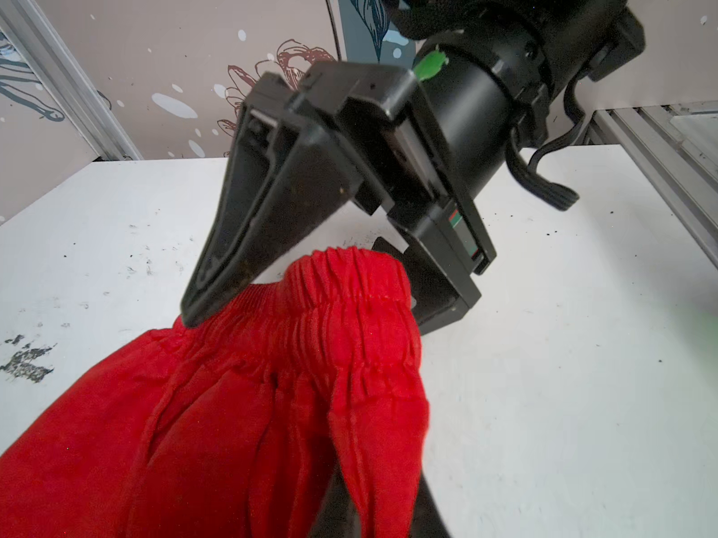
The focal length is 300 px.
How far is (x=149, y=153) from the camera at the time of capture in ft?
1.776

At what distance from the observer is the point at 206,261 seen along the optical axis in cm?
11.2

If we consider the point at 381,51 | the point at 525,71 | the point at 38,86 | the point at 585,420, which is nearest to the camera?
the point at 525,71

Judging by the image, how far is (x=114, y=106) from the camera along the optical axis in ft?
1.606

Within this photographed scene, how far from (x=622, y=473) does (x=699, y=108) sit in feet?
1.357

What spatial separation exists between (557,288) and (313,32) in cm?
36.9

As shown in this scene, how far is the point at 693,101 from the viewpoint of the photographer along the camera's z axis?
1.084 feet

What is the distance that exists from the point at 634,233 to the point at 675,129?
0.187 m

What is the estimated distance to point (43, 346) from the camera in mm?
247

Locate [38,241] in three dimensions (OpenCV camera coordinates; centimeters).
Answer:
(-35.0, -2.8, 35.0)

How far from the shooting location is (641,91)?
33.5 cm

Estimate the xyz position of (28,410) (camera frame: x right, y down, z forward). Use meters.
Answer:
(-0.217, 0.087, 0.212)

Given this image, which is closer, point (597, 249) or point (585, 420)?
point (585, 420)

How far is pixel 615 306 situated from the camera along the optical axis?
18.9 cm

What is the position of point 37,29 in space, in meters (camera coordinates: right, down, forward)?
(-0.424, -0.296, 0.416)

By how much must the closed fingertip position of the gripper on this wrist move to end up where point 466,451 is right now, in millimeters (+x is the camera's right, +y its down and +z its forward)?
(51, 38, 58)

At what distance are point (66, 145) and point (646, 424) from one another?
2.371 feet

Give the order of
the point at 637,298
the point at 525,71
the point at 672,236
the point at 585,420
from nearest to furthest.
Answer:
the point at 525,71 → the point at 585,420 → the point at 637,298 → the point at 672,236

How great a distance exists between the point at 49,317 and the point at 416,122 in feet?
1.106

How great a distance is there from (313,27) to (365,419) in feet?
1.342

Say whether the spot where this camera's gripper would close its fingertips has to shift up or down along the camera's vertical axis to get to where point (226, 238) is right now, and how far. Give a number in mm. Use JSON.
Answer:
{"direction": "up", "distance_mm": 60}

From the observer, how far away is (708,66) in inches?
12.00

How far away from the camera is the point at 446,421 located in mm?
164

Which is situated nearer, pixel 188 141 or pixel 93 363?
pixel 93 363

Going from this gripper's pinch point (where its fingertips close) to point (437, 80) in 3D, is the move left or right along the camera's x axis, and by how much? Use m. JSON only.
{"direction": "right", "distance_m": 0.026}

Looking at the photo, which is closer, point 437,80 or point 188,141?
point 437,80

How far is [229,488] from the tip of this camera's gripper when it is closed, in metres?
0.077
